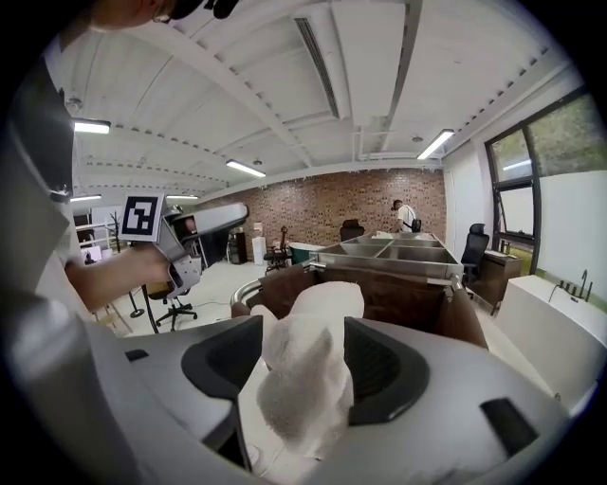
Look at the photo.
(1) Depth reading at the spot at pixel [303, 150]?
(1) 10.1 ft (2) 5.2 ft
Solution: 1
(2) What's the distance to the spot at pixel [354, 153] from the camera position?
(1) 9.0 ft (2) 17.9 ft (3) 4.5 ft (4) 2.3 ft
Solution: 1
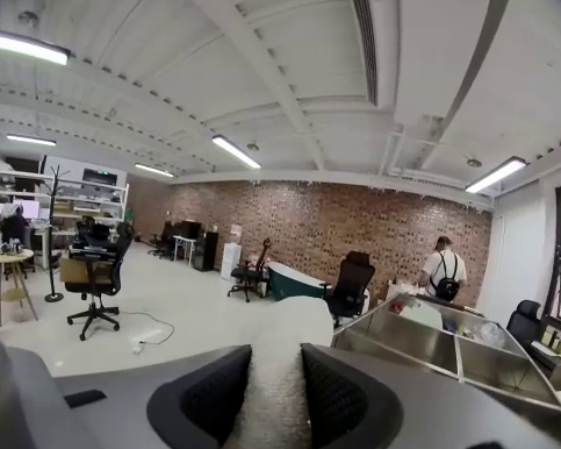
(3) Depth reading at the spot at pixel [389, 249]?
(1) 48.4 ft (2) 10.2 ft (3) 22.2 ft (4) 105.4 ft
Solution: 2
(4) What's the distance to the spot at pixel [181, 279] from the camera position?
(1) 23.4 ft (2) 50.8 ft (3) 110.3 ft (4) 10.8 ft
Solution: 4
